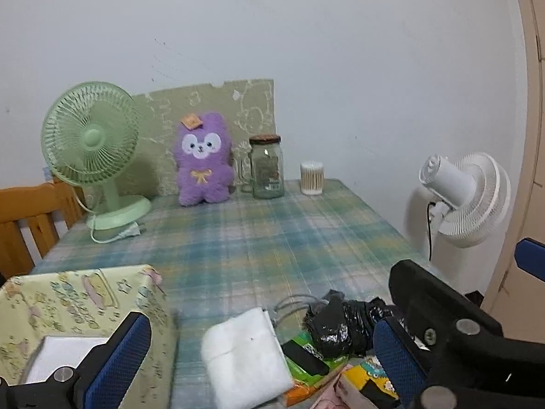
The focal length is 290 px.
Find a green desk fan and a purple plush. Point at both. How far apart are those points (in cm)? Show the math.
Green desk fan: pixel (91, 127), depth ≈ 45.0 cm
Purple plush: pixel (201, 150), depth ≈ 62.3 cm
Difference across the image ≈ 19.2 cm
Depth difference = 62.3 − 45.0 = 17.3 cm
Distance = √(difference across the image² + depth difference²) = √(19.2² + 17.3²) = 25.8 cm
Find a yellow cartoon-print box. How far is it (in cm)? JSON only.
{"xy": [72, 303], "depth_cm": 25.3}
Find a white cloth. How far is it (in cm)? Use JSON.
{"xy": [243, 357], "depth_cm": 22.7}
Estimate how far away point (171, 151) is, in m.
0.698
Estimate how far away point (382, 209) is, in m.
0.849
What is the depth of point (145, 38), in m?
0.548
